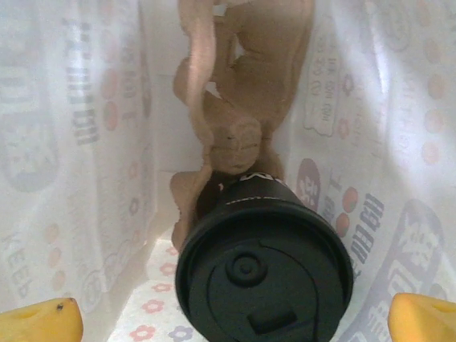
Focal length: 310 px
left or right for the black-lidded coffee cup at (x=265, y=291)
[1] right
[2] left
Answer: 1
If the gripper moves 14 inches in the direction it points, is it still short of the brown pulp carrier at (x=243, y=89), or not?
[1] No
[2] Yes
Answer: 1
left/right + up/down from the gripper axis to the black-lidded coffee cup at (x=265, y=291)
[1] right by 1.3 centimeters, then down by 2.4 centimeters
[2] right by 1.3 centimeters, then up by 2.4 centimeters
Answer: 1
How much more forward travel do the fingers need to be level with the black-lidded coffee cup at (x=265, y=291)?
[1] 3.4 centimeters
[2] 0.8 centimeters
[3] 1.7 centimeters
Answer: 1
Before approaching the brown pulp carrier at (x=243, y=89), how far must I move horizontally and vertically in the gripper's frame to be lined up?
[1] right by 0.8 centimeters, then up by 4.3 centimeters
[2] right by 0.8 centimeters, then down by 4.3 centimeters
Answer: 1
